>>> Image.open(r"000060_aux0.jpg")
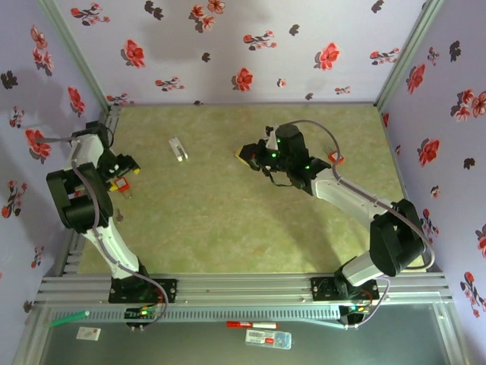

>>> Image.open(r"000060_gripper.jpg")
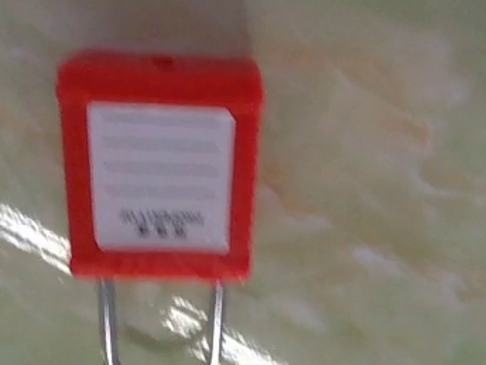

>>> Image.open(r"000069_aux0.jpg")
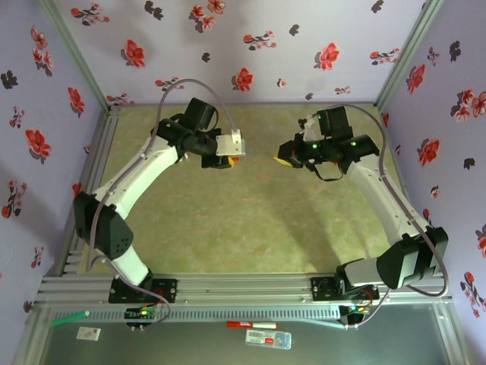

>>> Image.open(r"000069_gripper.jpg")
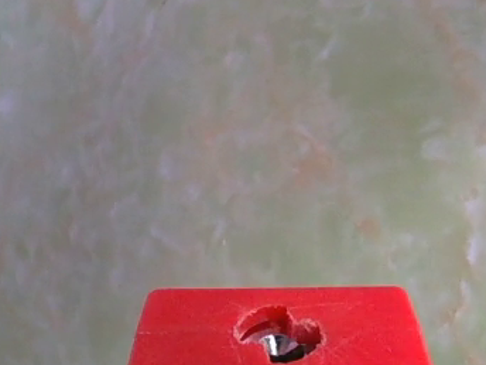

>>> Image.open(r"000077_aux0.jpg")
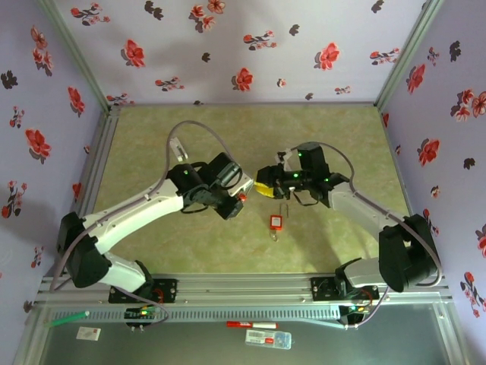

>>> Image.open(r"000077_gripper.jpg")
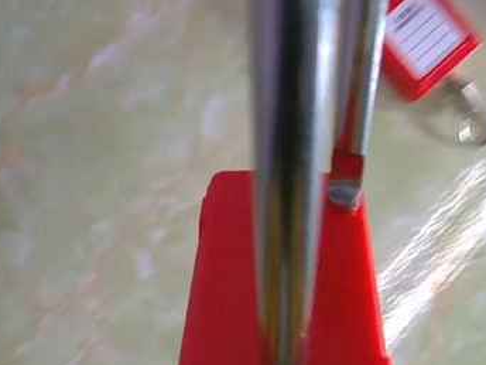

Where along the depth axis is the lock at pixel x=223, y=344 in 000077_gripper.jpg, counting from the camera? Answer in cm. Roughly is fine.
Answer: approx. 6 cm
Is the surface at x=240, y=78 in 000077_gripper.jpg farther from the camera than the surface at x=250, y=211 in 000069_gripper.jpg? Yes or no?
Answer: no
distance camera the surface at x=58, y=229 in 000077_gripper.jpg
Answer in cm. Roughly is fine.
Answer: approx. 25 cm
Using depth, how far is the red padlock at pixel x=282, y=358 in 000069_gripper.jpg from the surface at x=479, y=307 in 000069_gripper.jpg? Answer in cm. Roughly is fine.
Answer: approx. 24 cm
